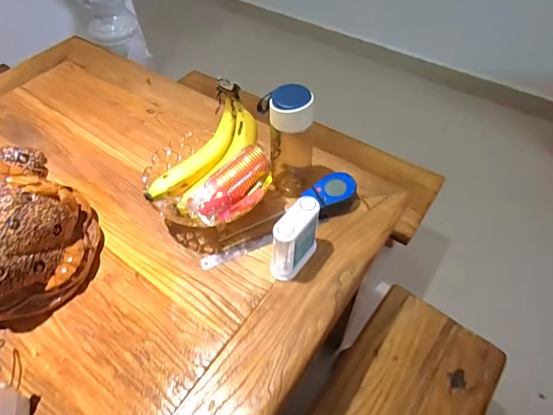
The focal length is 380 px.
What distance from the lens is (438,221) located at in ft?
7.705

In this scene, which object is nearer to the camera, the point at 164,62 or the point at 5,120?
the point at 5,120

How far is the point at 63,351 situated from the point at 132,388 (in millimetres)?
117

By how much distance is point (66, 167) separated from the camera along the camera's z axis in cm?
72.4

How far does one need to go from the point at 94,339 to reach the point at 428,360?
0.637 m

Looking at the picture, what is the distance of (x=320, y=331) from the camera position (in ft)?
1.738

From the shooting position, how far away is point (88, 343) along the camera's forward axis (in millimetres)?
524

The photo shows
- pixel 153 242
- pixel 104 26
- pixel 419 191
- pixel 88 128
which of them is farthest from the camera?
pixel 104 26

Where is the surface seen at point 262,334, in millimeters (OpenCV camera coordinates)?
(-19, 178, 528)

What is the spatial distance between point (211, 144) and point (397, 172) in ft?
2.229

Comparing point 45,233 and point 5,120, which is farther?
point 5,120

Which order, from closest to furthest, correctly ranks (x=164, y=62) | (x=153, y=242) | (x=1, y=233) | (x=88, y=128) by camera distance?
(x=1, y=233) → (x=153, y=242) → (x=88, y=128) → (x=164, y=62)

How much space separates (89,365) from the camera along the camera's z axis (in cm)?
50.8

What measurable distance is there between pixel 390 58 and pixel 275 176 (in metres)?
2.286

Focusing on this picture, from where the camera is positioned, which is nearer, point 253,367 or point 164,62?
point 253,367

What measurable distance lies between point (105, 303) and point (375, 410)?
21.28 inches

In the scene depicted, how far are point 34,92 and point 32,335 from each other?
0.588 m

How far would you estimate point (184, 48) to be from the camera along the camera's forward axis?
268.8cm

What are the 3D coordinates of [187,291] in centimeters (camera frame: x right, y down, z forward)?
(-13.3, 12.6, 56.7)

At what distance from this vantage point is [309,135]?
3.744ft

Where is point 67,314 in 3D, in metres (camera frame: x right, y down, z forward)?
(-0.303, 0.155, 0.549)

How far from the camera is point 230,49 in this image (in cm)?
274.8

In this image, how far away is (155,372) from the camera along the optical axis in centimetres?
50.0
